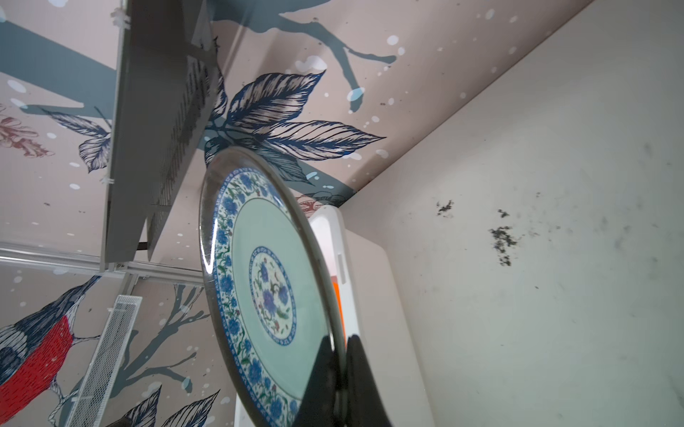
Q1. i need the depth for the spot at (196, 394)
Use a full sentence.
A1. From the viewpoint of this photo, the spot at (196, 394) is 72.4 cm away.

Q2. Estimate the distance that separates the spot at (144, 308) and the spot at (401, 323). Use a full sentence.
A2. The straight-line distance between the spot at (144, 308) and the spot at (401, 323) is 80.4 cm.

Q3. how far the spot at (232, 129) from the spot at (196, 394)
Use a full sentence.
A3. The direct distance between the spot at (232, 129) and the spot at (196, 394) works out to 76.2 cm.

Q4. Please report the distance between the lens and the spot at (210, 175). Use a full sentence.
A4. The distance from the camera to the spot at (210, 175) is 14.9 cm.

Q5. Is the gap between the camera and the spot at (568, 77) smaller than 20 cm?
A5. no

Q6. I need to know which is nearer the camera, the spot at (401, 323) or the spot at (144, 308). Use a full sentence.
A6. Between the spot at (401, 323) and the spot at (144, 308), the one more in the foreground is the spot at (401, 323).

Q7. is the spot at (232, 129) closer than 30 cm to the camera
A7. no

